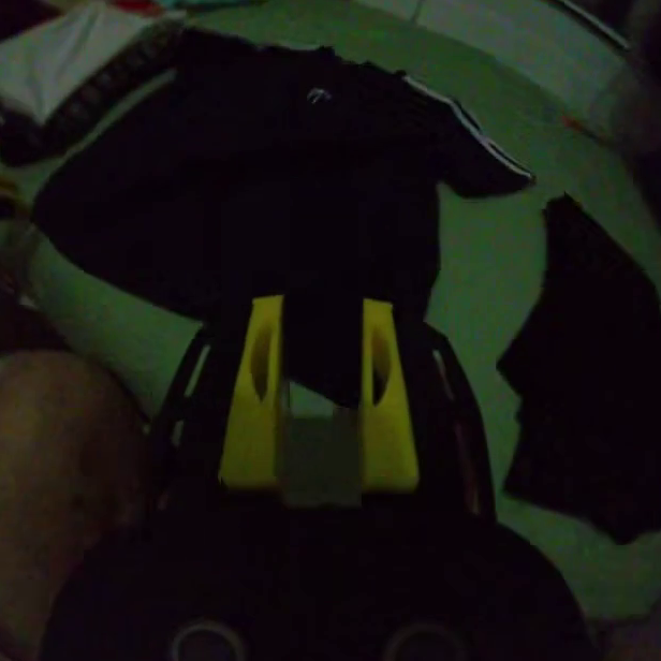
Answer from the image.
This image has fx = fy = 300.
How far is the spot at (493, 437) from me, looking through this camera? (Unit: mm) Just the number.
272
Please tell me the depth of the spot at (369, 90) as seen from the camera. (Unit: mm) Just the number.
468
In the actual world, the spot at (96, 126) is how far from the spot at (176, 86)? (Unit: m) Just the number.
0.172
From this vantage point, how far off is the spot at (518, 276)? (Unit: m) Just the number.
0.362
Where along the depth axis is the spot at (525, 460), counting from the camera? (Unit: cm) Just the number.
26.4
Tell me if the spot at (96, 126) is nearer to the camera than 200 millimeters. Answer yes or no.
no
